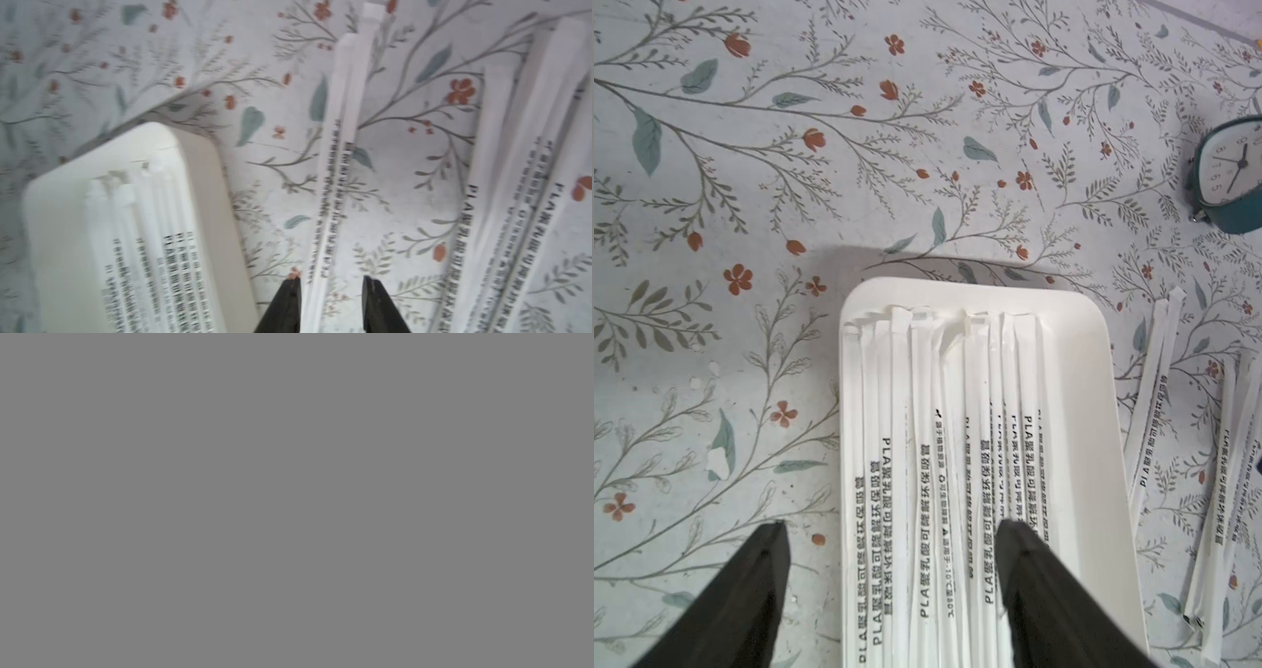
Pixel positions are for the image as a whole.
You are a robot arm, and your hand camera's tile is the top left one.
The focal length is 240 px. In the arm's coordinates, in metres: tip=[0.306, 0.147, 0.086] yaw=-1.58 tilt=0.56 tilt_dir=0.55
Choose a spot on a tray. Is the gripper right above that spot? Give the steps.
Tray: at (206, 186)
Where the gripper would land: (364, 239)
Offset right in the picture ≈ -0.108 m
Offset up in the picture ≈ 0.032 m
Picture right, in the arm's axes = (cos(yaw), sin(yaw)) = (cos(-1.58), sin(-1.58)) = (-0.009, -1.000)
Picture up, in the arm's axes = (-sin(yaw), cos(yaw)) = (1.000, -0.009)
Move = offset right · picture right + offset up · picture up = -0.108 · (-0.009, -1.000) + 0.032 · (1.000, -0.009) = (0.033, 0.108) m
Target = tip + move = (0.306, 0.147) + (0.033, 0.108) = (0.339, 0.255) m
Distance to move = √(0.033² + 0.108²) = 0.113 m
Lined up (within 0.02 m)? 0.113 ≥ 0.02, so no
